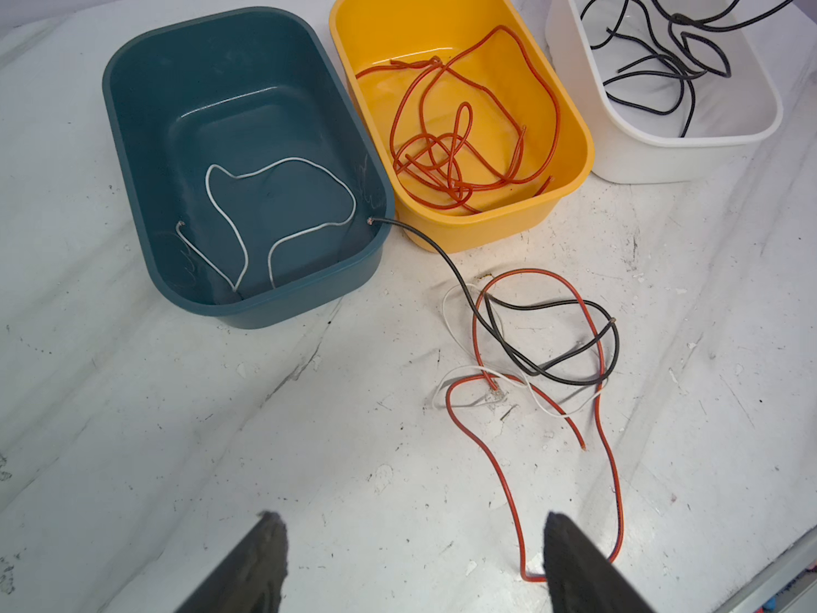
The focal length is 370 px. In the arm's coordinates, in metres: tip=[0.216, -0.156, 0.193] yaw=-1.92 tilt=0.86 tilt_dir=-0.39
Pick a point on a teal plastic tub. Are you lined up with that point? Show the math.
Teal plastic tub: pixel (221, 88)
Where the gripper would land if lowered vertically: (404, 509)
Gap right in the picture ≈ -0.171 m
Gap up in the picture ≈ 0.333 m
Picture right, in the arm's axes = (cos(yaw), sin(yaw)) = (cos(-1.92), sin(-1.92)) = (-0.342, -0.940)
Picture up, in the arm's axes = (-sin(yaw), cos(yaw)) = (0.940, -0.342)
Move = gap right · picture right + gap up · picture up = -0.171 · (-0.342, -0.940) + 0.333 · (0.940, -0.342) = (0.372, 0.047) m
Goal = tip + move = (0.216, -0.156) + (0.372, 0.047) = (0.588, -0.109) m
Length of the move = √(0.372² + 0.047²) = 0.375 m
Lined up (within 0.02 m)? 0.375 ≥ 0.02, so no
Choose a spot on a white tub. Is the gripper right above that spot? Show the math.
White tub: pixel (643, 152)
Where the gripper would land if lowered vertically: (404, 509)
Gap right in the picture ≈ 0.197 m
Gap up in the picture ≈ 0.254 m
Picture right, in the arm's axes = (cos(yaw), sin(yaw)) = (cos(-1.92), sin(-1.92)) = (-0.342, -0.940)
Picture up, in the arm's axes = (-sin(yaw), cos(yaw)) = (0.940, -0.342)
Move = gap right · picture right + gap up · picture up = 0.197 · (-0.342, -0.940) + 0.254 · (0.940, -0.342) = (0.171, -0.272) m
Goal = tip + move = (0.216, -0.156) + (0.171, -0.272) = (0.387, -0.428) m
Length of the move = √(0.171² + (-0.272)²) = 0.321 m
Lined up (within 0.02 m)? 0.321 ≥ 0.02, so no
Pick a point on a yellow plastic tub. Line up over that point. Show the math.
Yellow plastic tub: pixel (379, 31)
Where the gripper would land if lowered vertically: (404, 509)
Gap right in the picture ≈ -0.028 m
Gap up in the picture ≈ 0.394 m
Picture right, in the arm's axes = (cos(yaw), sin(yaw)) = (cos(-1.92), sin(-1.92)) = (-0.342, -0.940)
Picture up, in the arm's axes = (-sin(yaw), cos(yaw)) = (0.940, -0.342)
Move = gap right · picture right + gap up · picture up = -0.028 · (-0.342, -0.940) + 0.394 · (0.940, -0.342) = (0.380, -0.108) m
Goal = tip + move = (0.216, -0.156) + (0.380, -0.108) = (0.596, -0.264) m
Length of the move = √(0.380² + (-0.108)²) = 0.395 m
Lined up to begin with (within 0.02 m)? 0.395 ≥ 0.02, so no
